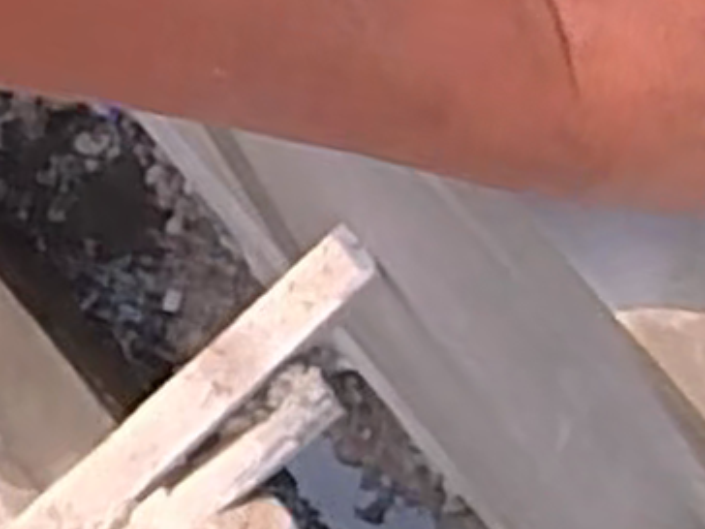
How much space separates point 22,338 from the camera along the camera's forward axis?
7.379ft

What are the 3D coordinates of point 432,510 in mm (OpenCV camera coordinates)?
(125, 377, 2382)

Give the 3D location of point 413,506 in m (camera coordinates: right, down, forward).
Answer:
(0.095, 0.372, 2.393)

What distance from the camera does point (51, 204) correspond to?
8.424ft

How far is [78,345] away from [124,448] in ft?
5.543

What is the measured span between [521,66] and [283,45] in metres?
0.042

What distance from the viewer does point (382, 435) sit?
2390mm

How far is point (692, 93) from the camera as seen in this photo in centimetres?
26.2

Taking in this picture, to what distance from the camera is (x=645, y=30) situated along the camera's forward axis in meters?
0.263

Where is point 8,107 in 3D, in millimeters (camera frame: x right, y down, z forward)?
(-571, -263, 2627)

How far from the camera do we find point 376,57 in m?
0.254

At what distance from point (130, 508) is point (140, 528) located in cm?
1.2

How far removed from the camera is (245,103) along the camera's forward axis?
25.8 centimetres

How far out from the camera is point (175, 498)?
880mm

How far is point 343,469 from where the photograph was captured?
7.948ft

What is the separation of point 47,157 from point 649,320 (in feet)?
7.723

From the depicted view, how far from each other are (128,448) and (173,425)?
0.090 ft
